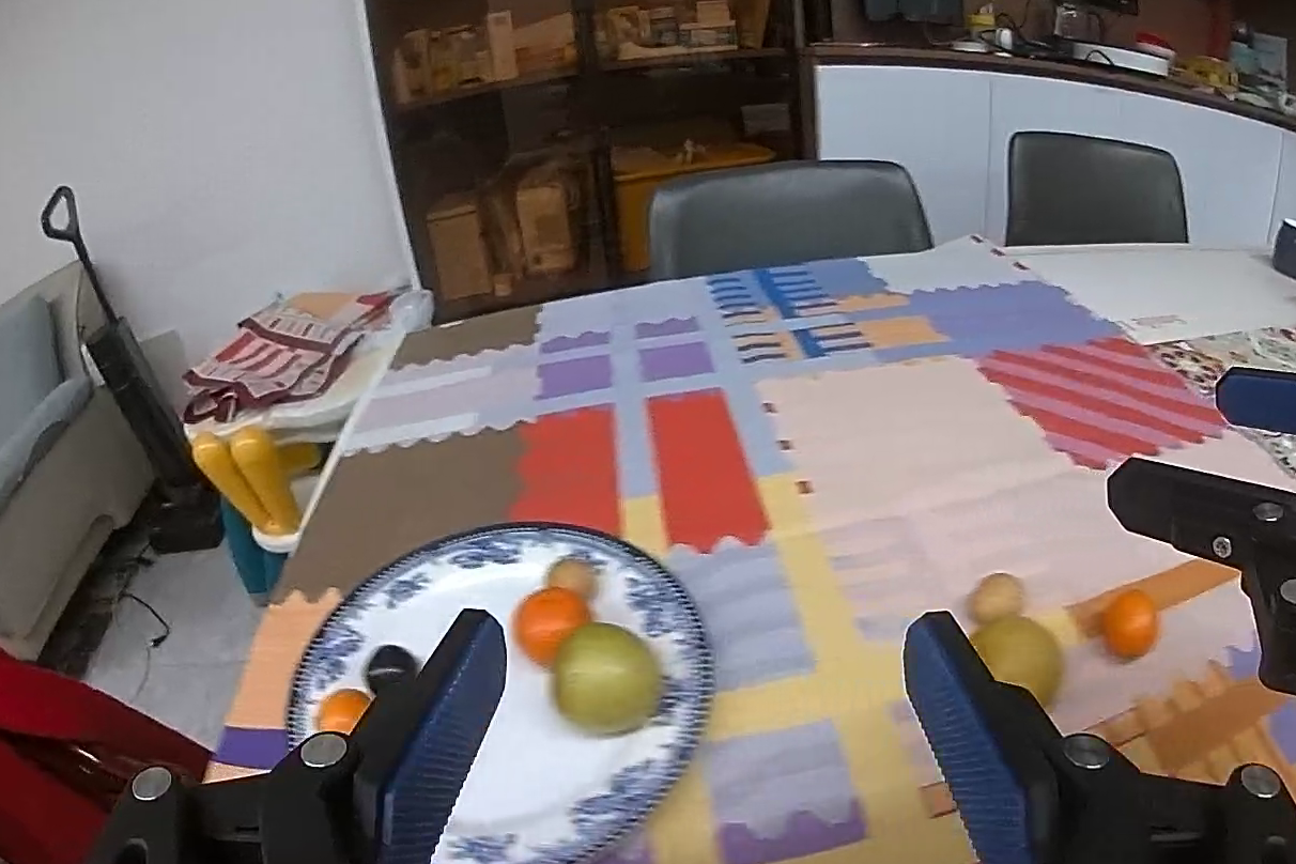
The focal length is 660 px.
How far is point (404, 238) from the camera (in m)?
1.202
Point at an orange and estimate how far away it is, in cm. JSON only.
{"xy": [542, 621], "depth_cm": 29.0}
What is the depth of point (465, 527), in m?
0.404
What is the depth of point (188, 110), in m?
1.135
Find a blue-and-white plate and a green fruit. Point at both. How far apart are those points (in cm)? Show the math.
Blue-and-white plate: pixel (549, 796), depth ~ 24.6 cm
Green fruit: pixel (607, 680), depth ~ 25.3 cm
Gap across the image ~ 5.9 cm
Depth gap = 25.3 - 24.6 = 0.7 cm
Straight-line distance = sqrt(gap across the image**2 + depth gap**2) = sqrt(5.9**2 + 0.7**2) = 5.9 cm
